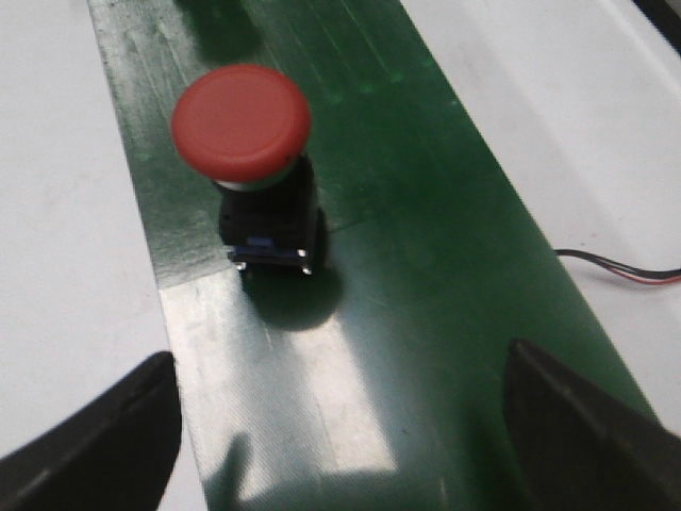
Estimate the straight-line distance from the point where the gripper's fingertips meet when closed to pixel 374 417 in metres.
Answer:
0.07

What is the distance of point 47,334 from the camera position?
0.27 m

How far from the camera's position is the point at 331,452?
17.3 centimetres

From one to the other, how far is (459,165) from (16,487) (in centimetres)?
18.8

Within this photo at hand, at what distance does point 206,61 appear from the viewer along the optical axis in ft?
0.82

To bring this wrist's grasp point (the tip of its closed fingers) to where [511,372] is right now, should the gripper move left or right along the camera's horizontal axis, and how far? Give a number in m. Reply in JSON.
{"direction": "right", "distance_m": 0.033}

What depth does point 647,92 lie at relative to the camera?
1.048 feet

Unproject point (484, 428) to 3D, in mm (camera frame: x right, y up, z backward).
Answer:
(49, -61, -174)

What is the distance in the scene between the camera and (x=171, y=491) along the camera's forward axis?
9.25 inches

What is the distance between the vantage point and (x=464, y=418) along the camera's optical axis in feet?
0.58

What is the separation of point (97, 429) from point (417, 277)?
13.6 centimetres

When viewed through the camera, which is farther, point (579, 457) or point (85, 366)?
point (85, 366)

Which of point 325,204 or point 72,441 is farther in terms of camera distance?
point 325,204

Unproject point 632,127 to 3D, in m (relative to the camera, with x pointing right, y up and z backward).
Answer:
(0.172, 0.068, -0.309)

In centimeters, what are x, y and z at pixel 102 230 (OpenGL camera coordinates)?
(-13.1, 0.7, -29.4)

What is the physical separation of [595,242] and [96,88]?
312mm

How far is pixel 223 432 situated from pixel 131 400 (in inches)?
3.70

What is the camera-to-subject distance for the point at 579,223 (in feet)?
0.93

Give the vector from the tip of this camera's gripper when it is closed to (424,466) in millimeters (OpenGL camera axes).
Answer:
(25, -40, -53)

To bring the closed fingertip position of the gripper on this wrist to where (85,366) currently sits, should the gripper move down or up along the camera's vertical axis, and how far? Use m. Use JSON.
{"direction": "down", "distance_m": 0.029}

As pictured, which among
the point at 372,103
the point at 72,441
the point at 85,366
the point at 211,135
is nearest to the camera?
the point at 72,441

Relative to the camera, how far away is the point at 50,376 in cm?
26.0

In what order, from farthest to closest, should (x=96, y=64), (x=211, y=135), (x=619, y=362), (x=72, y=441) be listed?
(x=96, y=64), (x=619, y=362), (x=211, y=135), (x=72, y=441)

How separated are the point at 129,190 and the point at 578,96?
273 mm

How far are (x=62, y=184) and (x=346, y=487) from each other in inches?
9.53

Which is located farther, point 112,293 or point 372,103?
point 112,293

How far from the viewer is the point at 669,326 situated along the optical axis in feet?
0.85
